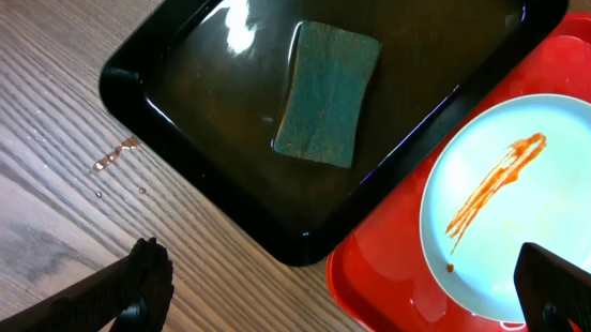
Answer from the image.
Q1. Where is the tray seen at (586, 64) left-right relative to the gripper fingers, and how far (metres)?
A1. Just about 0.194 metres to the right.

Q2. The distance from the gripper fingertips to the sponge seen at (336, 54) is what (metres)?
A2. My estimate: 0.159 metres.

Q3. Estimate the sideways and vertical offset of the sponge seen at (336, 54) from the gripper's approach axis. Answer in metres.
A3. Shift 0.004 metres to the left and 0.023 metres up.

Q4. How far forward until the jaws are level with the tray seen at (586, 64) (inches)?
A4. 8.0 inches.

